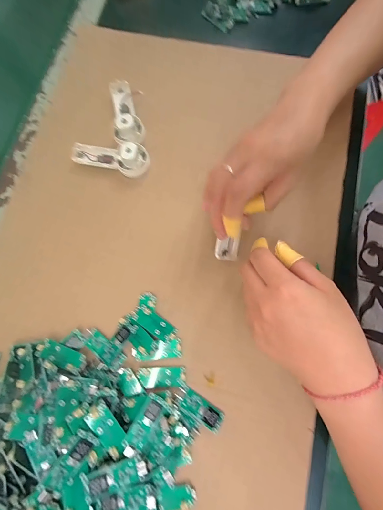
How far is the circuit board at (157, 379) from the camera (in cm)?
25.0
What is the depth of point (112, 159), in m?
0.278
